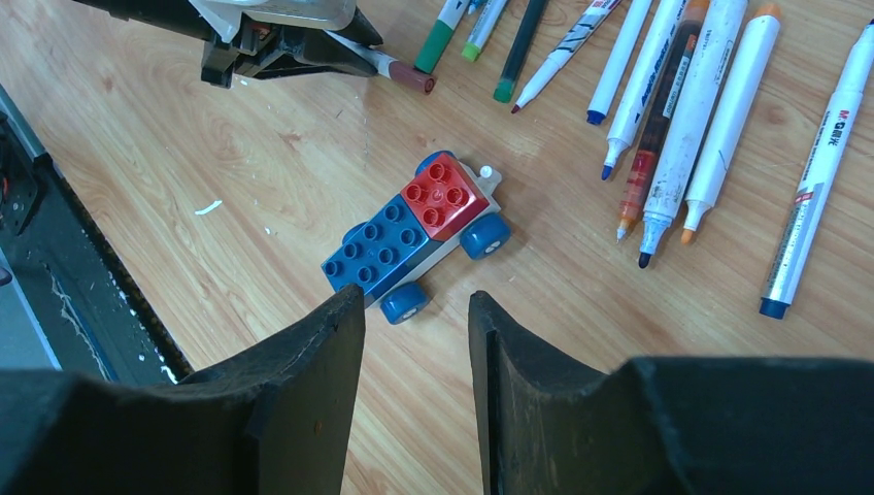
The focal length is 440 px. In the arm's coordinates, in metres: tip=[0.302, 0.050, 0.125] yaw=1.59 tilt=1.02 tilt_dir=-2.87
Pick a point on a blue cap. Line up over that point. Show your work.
Blue cap: at (772, 308)
Where the gripper would land: (502, 293)
Gap right in the picture ≈ 0.125 m
Gap up in the picture ≈ -0.007 m
Picture right, in the arm's axes = (cos(yaw), sin(yaw)) = (cos(1.59), sin(1.59)) = (-0.019, 1.000)
Picture up, in the arm's axes = (-sin(yaw), cos(yaw)) = (-1.000, -0.019)
Move = gap right * picture right + gap up * picture up = 0.125 * (-0.019, 1.000) + (-0.007) * (-1.000, -0.019) = (0.005, 0.125) m
Target = tip + move = (0.302, 0.050) + (0.005, 0.125) = (0.307, 0.175) m
Length of the move = sqrt(0.005^2 + 0.125^2) = 0.125 m
Lined up before the move (within 0.02 m)? 0.125 >= 0.02, so no
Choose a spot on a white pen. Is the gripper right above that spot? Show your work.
White pen: at (830, 144)
Where the gripper would land: (502, 293)
Gap right in the picture ≈ 0.148 m
Gap up in the picture ≈ 0.061 m
Picture right, in the arm's axes = (cos(yaw), sin(yaw)) = (cos(1.59), sin(1.59)) = (-0.019, 1.000)
Picture up, in the arm's axes = (-sin(yaw), cos(yaw)) = (-1.000, -0.019)
Move = gap right * picture right + gap up * picture up = 0.148 * (-0.019, 1.000) + 0.061 * (-1.000, -0.019) = (-0.064, 0.147) m
Target = tip + move = (0.302, 0.050) + (-0.064, 0.147) = (0.238, 0.197) m
Length of the move = sqrt((-0.064)^2 + 0.147^2) = 0.160 m
Lined up (within 0.02 m)? 0.160 >= 0.02, so no
